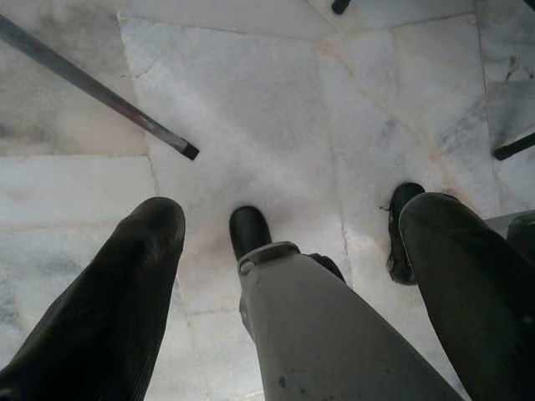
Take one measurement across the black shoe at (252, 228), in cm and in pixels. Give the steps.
Physical size ≈ 6.4 cm
Edge pixels: (231, 236), (267, 224)
Size in the image = √((267 - 231)² + (236 - 224)²) = 38 px
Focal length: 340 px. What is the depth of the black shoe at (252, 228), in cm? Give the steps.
Depth = focal length · physical size / size in the image = 340 · 6.4 / 38 = 57.3 cm
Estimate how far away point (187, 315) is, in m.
0.592
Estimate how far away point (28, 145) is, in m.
0.534
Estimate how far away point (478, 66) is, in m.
0.600
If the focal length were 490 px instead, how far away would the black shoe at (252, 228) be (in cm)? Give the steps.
Depth = focal length · physical size / size in the image = 490 · 6.4 / 38 = 82.5 cm
